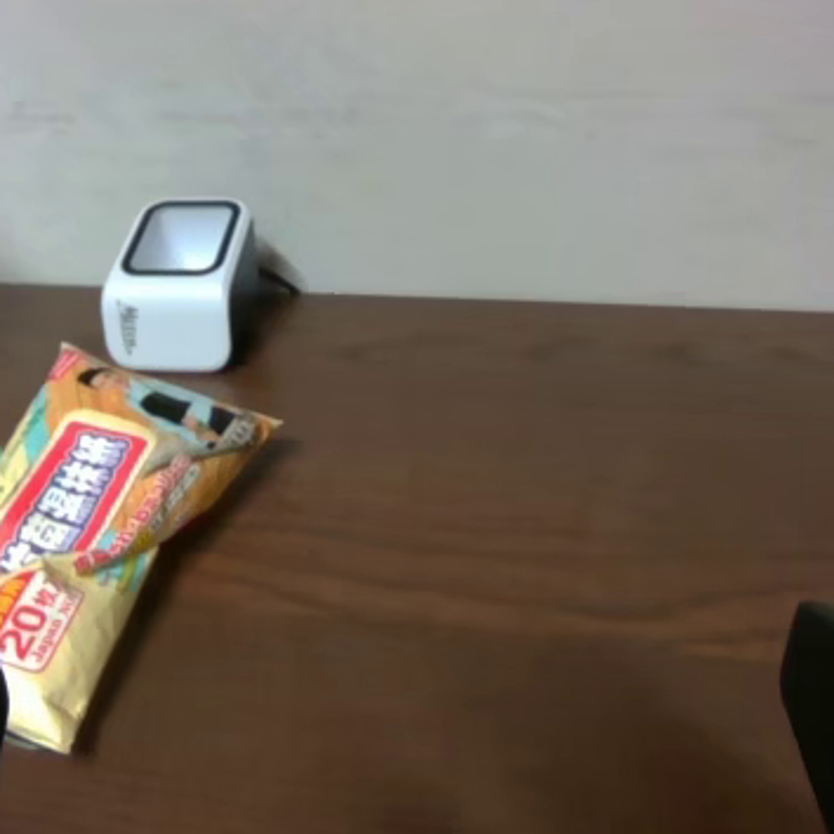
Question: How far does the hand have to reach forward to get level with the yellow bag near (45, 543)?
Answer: Around 18.7cm

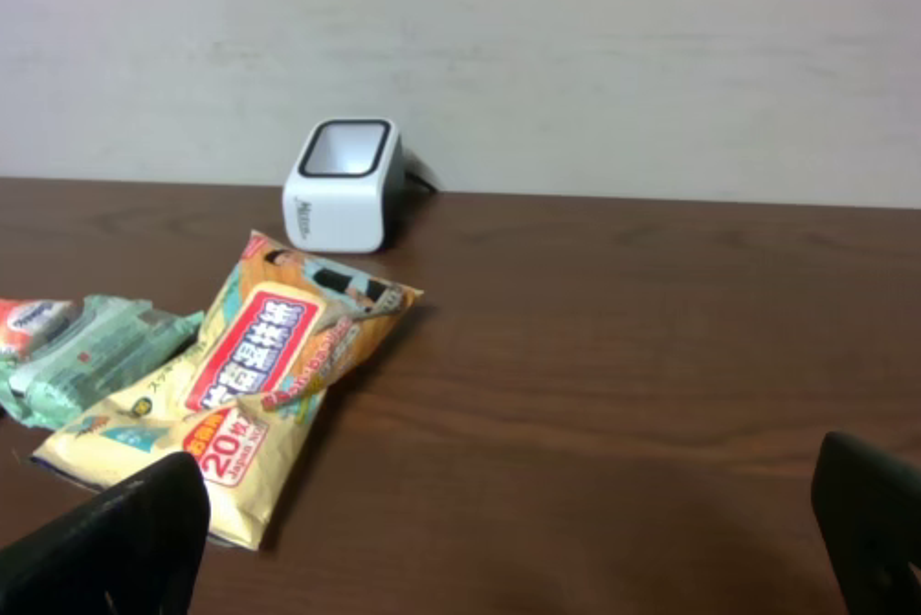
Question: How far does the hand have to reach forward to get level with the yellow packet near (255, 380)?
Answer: Around 19.1cm

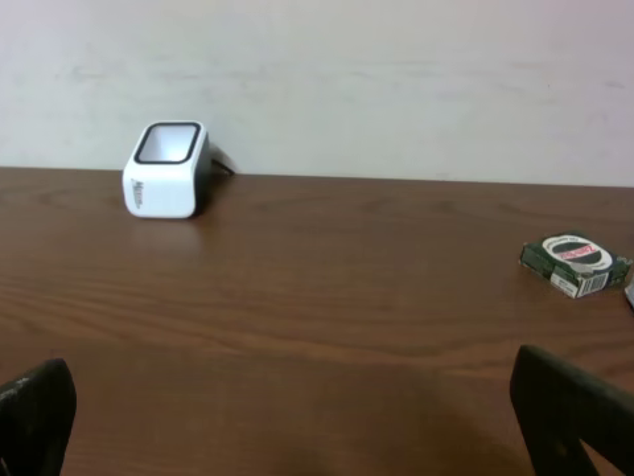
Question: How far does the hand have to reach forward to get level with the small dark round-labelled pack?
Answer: Around 26.7cm

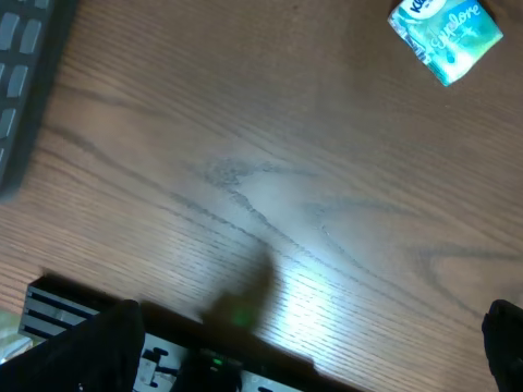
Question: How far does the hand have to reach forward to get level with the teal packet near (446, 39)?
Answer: Around 22.6cm

